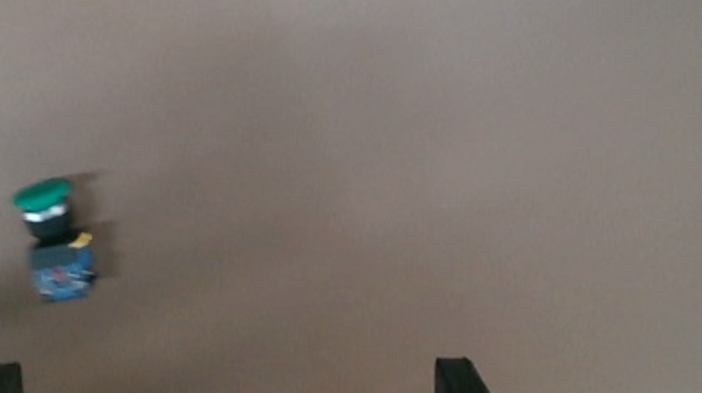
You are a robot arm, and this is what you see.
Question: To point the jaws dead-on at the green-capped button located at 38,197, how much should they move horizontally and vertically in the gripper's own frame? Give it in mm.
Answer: Left by 145 mm, down by 28 mm

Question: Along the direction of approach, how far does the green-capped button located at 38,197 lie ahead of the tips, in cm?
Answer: 30.2 cm

